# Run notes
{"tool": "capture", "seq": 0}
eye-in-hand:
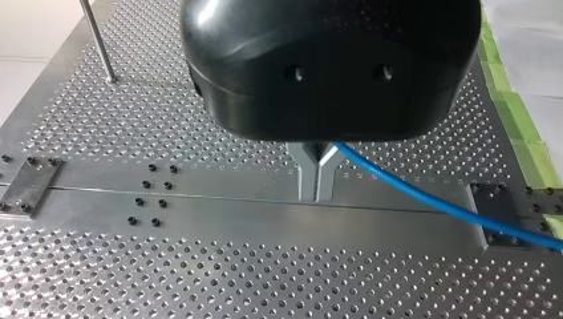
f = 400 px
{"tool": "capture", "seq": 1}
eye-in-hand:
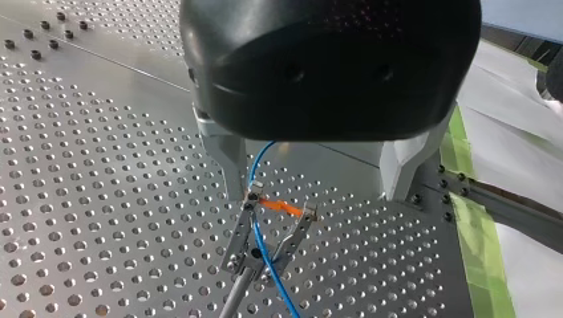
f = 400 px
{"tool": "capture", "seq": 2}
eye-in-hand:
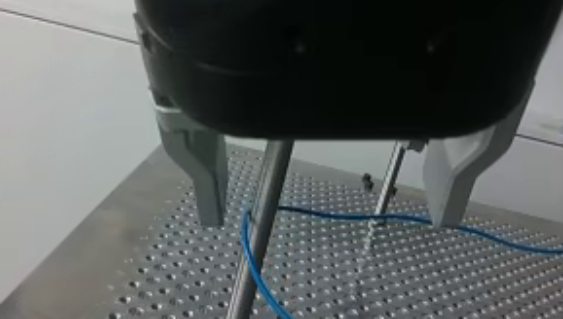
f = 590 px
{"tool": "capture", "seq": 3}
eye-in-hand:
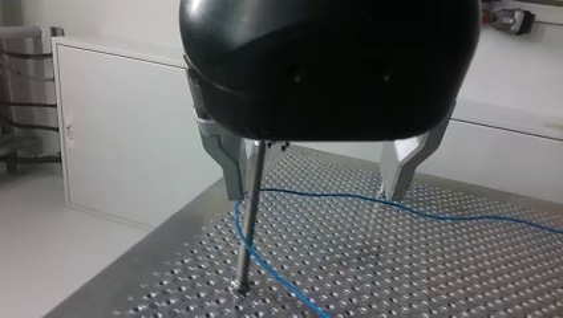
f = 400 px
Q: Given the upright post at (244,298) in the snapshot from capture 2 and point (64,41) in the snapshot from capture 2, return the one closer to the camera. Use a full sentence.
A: Of the upright post at (244,298) in the snapshot from capture 2 and point (64,41) in the snapshot from capture 2, the one in front from the camera's view is the upright post at (244,298) in the snapshot from capture 2.
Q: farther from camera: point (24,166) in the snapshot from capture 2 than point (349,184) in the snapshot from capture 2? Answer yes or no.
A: yes
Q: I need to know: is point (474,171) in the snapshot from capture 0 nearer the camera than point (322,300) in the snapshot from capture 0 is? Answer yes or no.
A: no
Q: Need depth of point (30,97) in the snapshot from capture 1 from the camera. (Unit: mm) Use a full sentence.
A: The depth at point (30,97) in the snapshot from capture 1 is 401 mm.
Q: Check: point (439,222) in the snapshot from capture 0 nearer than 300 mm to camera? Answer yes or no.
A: no
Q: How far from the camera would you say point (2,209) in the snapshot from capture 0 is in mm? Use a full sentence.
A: The range from the camera to point (2,209) in the snapshot from capture 0 is 517 mm.
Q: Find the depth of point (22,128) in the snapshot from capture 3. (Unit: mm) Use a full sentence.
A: From the lens, point (22,128) in the snapshot from capture 3 is about 1897 mm away.
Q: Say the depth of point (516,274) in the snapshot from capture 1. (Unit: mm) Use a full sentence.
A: Seen from the camera, point (516,274) in the snapshot from capture 1 lies at a depth of 442 mm.
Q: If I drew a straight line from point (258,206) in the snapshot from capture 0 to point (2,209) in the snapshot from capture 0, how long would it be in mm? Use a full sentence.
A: As the crow flies, point (258,206) in the snapshot from capture 0 to point (2,209) in the snapshot from capture 0 is 327 mm.
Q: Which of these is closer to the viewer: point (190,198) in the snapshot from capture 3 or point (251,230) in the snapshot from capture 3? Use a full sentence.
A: Between point (190,198) in the snapshot from capture 3 and point (251,230) in the snapshot from capture 3, the one more in the foreground is point (251,230) in the snapshot from capture 3.
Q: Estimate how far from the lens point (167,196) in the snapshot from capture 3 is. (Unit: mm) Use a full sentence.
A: The depth of point (167,196) in the snapshot from capture 3 is 1566 mm.
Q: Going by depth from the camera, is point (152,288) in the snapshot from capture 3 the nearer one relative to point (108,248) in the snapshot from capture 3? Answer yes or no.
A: yes
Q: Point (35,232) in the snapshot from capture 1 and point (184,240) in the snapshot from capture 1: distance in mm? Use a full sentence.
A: The straight-line distance between point (35,232) in the snapshot from capture 1 and point (184,240) in the snapshot from capture 1 is 109 mm.
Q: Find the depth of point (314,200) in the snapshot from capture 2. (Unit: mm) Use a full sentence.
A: From where the picture was taken, point (314,200) in the snapshot from capture 2 is about 623 mm away.
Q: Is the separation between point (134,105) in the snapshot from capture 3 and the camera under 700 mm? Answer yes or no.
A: no
